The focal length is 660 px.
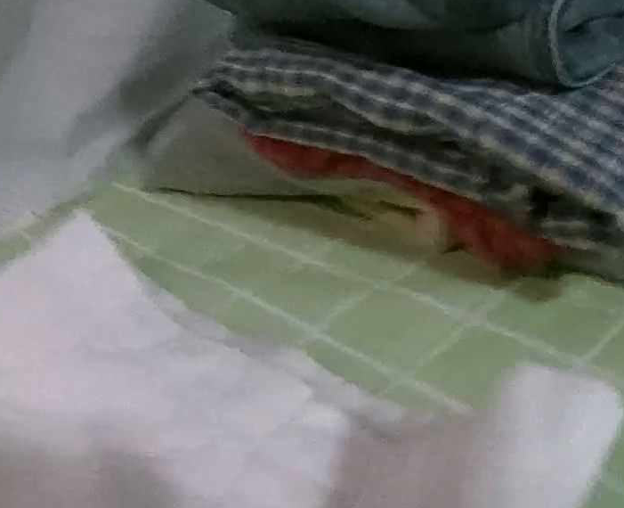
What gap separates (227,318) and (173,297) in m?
0.04

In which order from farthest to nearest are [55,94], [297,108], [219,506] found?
[55,94] → [297,108] → [219,506]

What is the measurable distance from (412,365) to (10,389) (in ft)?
0.57

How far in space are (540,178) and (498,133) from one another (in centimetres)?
2.1

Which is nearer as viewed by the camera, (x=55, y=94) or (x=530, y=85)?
(x=530, y=85)

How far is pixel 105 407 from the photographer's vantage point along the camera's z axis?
0.24 m

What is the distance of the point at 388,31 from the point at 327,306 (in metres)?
0.11

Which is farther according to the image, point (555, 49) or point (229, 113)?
point (229, 113)

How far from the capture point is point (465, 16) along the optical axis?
215 millimetres

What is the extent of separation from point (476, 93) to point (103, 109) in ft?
1.05

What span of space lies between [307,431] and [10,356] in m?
0.16

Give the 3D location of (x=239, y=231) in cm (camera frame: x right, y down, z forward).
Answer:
(-3.9, -1.3, 35.2)

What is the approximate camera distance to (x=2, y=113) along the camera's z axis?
428mm

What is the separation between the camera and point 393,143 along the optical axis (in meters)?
0.26

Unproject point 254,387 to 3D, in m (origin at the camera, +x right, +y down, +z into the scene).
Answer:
(-0.021, 0.046, 0.230)

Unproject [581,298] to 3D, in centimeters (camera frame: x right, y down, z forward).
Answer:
(10.5, 1.5, 24.6)

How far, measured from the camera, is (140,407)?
23.4 centimetres

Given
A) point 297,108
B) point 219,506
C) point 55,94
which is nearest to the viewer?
point 219,506

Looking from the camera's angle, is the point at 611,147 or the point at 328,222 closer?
the point at 611,147

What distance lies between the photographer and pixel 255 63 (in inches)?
11.89

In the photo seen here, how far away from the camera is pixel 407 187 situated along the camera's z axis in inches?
11.18

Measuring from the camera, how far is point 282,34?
0.31 meters

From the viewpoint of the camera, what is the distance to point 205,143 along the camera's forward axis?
0.38 meters
